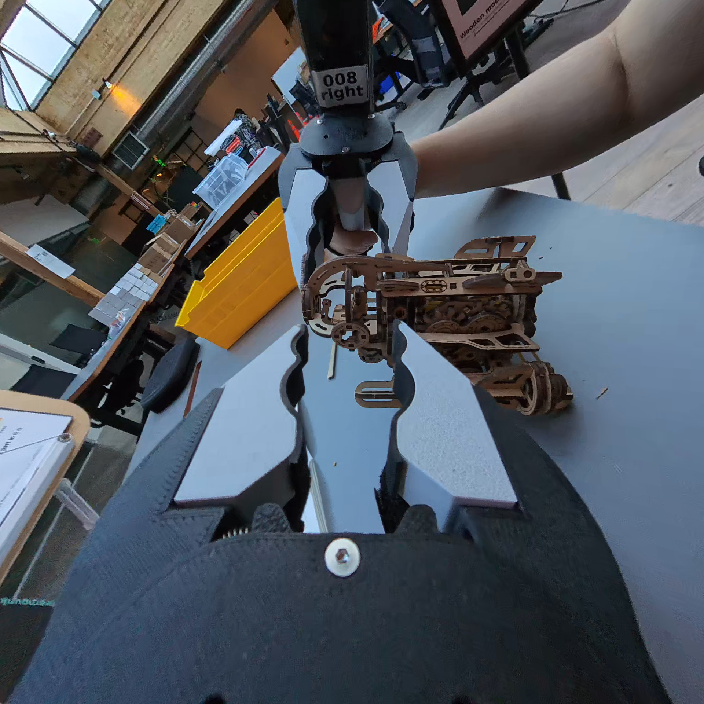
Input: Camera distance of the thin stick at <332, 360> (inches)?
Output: ~13.7 in.
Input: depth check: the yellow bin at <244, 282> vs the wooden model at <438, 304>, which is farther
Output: The yellow bin.
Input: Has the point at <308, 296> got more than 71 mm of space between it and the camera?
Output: Yes.
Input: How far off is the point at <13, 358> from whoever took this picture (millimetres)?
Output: ~4004 mm.
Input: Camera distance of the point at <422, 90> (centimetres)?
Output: ~368.4 cm.
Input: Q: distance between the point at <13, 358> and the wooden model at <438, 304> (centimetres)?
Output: ~602.5 cm.
